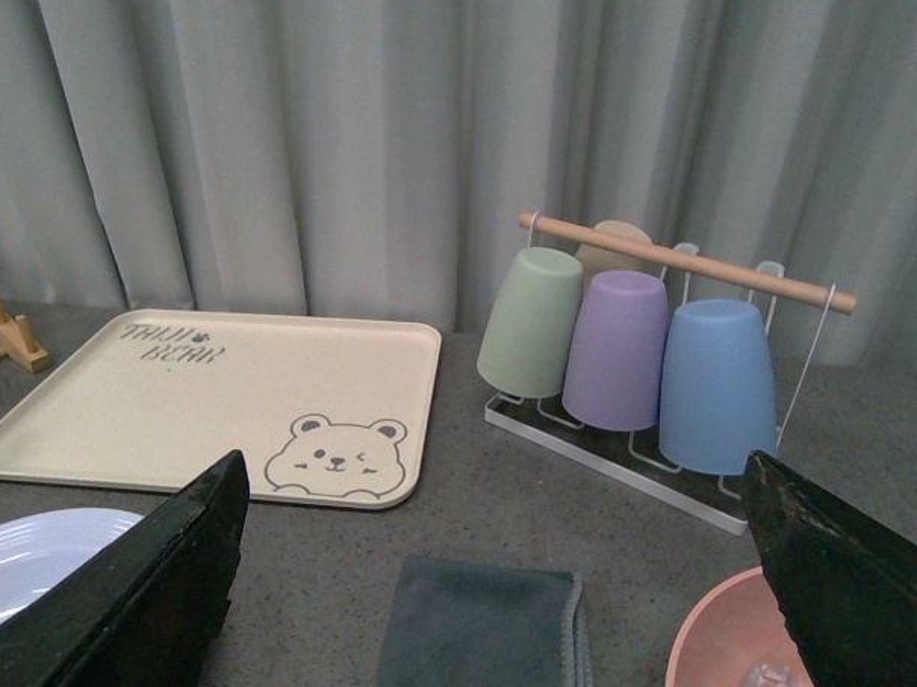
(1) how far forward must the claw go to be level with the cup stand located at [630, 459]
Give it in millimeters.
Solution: 298 mm.
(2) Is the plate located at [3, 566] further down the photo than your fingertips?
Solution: Yep.
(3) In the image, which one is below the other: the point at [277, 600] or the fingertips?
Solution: The point at [277, 600].
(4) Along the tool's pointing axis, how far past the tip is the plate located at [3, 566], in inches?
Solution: 7.3 in.
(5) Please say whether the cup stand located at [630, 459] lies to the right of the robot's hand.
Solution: Yep.
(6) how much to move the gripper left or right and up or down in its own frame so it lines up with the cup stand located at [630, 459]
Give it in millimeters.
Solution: 151 mm to the right; 266 mm down.
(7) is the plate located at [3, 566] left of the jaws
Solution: Yep.
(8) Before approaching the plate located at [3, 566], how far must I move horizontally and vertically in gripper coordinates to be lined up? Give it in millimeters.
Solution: 292 mm to the left; 261 mm down.
